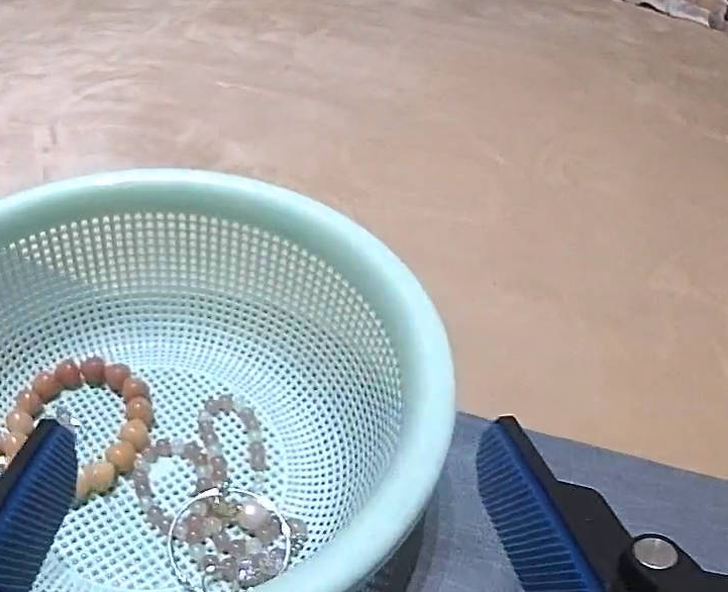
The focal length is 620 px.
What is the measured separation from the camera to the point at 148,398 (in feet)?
0.818

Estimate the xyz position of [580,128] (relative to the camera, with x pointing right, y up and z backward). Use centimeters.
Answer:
(19.8, 14.6, -52.3)

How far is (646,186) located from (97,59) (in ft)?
1.754

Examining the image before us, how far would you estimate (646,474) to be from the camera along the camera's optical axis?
249mm

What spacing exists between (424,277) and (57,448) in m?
0.258

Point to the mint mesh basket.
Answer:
(433, 362)

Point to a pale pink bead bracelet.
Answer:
[241,432]

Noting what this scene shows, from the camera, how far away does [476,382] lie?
0.286 metres

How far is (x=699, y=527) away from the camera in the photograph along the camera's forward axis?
227 mm

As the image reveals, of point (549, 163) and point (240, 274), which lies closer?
point (240, 274)

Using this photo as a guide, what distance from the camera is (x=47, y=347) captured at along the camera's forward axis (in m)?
0.258

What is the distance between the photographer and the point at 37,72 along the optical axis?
53.7 cm

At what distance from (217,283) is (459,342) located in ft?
0.394

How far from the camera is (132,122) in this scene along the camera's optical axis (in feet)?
1.476

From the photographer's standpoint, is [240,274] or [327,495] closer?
[327,495]

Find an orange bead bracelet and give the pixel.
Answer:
[110,372]

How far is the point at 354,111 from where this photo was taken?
49.7cm

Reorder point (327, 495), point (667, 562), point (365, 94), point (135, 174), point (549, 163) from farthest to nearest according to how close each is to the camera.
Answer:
point (365, 94)
point (549, 163)
point (135, 174)
point (327, 495)
point (667, 562)

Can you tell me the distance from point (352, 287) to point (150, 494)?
0.367 feet

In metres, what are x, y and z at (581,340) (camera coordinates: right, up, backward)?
(0.114, -0.024, -0.313)
